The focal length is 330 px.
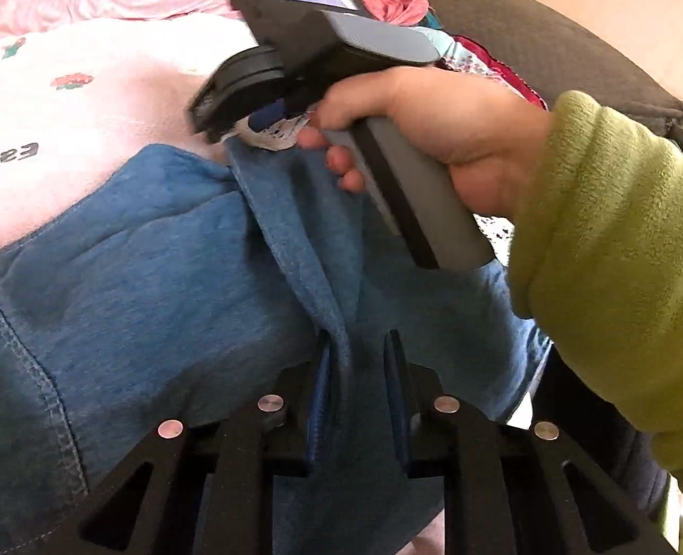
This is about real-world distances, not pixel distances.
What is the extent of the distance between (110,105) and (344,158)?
0.778ft

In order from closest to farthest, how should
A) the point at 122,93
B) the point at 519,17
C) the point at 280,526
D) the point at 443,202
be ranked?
the point at 280,526 < the point at 443,202 < the point at 122,93 < the point at 519,17

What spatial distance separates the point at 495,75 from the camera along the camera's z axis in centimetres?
89.5

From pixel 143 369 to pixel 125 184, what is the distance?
102mm

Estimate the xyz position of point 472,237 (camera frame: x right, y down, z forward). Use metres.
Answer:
(0.057, -0.017, 0.134)

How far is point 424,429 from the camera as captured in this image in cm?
7.1

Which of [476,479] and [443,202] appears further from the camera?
[443,202]

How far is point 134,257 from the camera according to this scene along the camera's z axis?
0.390ft

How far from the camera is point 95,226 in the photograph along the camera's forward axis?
12.1 cm

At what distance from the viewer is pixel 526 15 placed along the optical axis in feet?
3.185

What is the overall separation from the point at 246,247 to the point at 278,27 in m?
0.103

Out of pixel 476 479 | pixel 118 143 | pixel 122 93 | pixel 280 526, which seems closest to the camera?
pixel 476 479

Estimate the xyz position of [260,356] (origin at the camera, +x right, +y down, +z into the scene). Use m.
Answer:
(-0.029, 0.029, 0.114)

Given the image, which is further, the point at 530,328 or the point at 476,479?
the point at 530,328

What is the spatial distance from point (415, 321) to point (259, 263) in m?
0.079

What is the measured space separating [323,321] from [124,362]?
0.259 feet

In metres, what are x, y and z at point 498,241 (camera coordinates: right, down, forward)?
(0.135, -0.031, 0.259)

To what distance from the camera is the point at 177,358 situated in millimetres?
103

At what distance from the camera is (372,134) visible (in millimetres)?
133

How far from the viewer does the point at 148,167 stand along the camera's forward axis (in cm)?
14.9

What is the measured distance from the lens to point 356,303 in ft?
0.482

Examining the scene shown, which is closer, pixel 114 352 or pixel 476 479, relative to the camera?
pixel 476 479

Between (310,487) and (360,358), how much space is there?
0.056 metres
